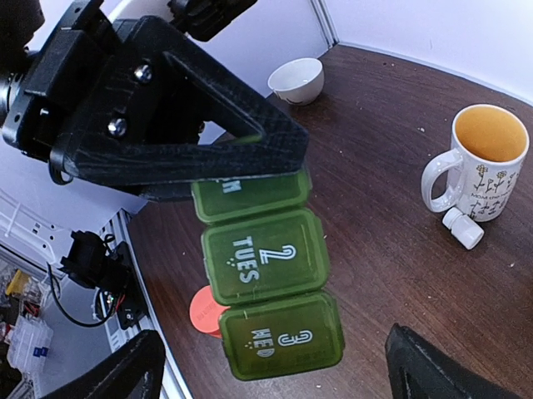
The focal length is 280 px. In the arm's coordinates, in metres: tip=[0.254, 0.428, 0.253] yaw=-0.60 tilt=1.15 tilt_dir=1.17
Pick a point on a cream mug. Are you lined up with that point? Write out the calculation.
Cream mug: pixel (484, 161)
Spot straight below the gripper: (275, 348)
Gap right in the image ≈ 0.166 m
Gap up in the image ≈ 0.142 m
Image right, in the arm's axes = (cos(yaw), sin(yaw)) = (cos(-0.60), sin(-0.60)) = (0.825, -0.565)
Image up, in the arm's axes = (-sin(yaw), cos(yaw)) = (0.565, 0.825)
Move = gap right · image right + gap up · image up = 0.166 · (0.825, -0.565) + 0.142 · (0.565, 0.825) = (0.217, 0.023) m
Goal = tip + move = (0.254, 0.428) + (0.217, 0.023) = (0.471, 0.451) m
Distance to move = √(0.217² + 0.023²) = 0.218 m
Lined up (within 0.02 m)? 0.218 ≥ 0.02, so no
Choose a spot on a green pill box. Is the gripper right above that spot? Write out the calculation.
Green pill box: pixel (291, 336)
Spot straight below the gripper: (275, 348)
Gap right in the image ≈ 0.009 m
Gap up in the image ≈ 0.003 m
Image right, in the arm's axes = (cos(yaw), sin(yaw)) = (cos(-0.60), sin(-0.60)) = (0.825, -0.565)
Image up, in the arm's axes = (-sin(yaw), cos(yaw)) = (0.565, 0.825)
Move = gap right · image right + gap up · image up = 0.009 · (0.825, -0.565) + 0.003 · (0.565, 0.825) = (0.009, -0.003) m
Goal = tip + move = (0.254, 0.428) + (0.009, -0.003) = (0.263, 0.425) m
Distance to move = √(0.009² + (-0.003)²) = 0.009 m
Lined up (within 0.02 m)? 0.009 < 0.02, so yes
